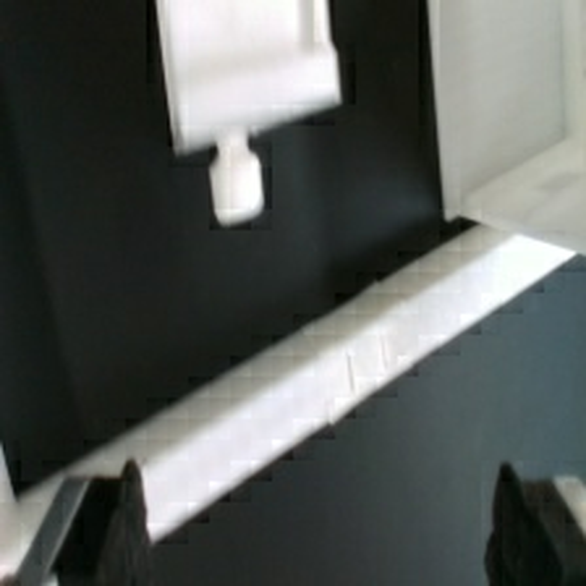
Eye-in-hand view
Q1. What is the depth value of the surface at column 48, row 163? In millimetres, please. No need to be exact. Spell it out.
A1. One hundred ninety-two millimetres.

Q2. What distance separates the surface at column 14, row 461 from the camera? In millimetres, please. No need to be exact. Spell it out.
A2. Two hundred millimetres.

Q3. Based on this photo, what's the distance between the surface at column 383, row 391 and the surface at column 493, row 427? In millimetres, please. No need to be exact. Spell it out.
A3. Ninety-one millimetres.

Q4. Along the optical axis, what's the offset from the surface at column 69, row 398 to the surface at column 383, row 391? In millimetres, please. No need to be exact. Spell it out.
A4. Fifty-six millimetres.

